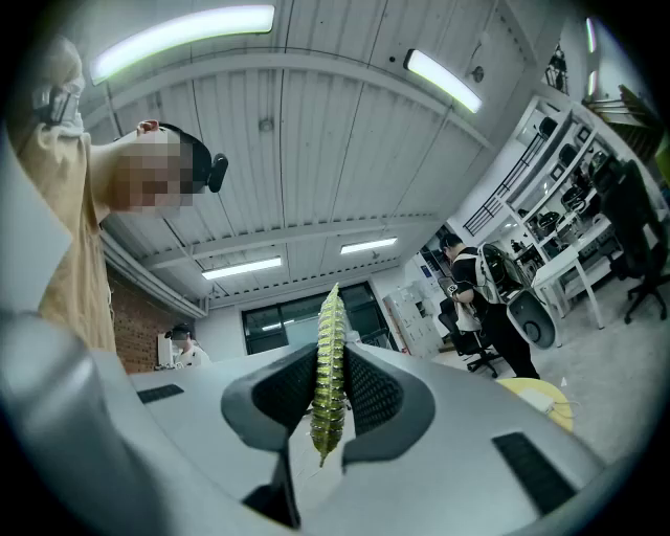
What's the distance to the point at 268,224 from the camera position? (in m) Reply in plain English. About 2.23 m from the camera.
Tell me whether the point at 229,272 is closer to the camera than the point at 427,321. yep
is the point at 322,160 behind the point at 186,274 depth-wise nope
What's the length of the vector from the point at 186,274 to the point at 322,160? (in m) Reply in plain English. 3.07 m or so.
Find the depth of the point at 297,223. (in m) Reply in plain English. The depth is 2.41 m.
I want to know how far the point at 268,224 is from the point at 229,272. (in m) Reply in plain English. About 0.97 m.
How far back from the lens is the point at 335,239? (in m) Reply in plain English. Around 3.12 m.
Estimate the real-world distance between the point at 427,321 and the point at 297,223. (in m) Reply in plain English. My estimate is 3.90 m.
